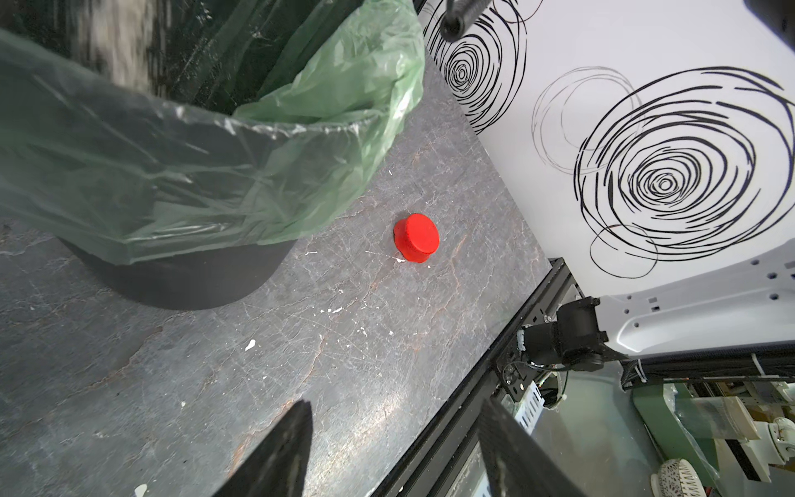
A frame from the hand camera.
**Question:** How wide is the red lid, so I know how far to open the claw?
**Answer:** around 7.0 cm

